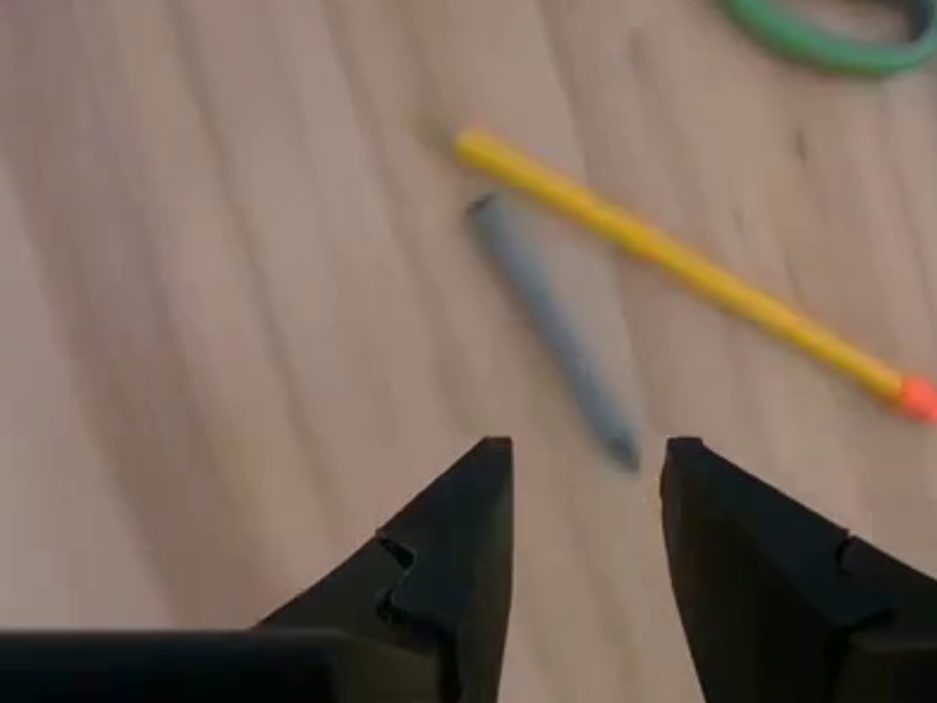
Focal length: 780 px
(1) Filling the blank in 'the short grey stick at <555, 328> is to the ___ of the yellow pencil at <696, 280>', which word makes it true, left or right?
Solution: left
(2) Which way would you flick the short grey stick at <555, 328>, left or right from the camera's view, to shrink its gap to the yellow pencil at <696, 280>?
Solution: right
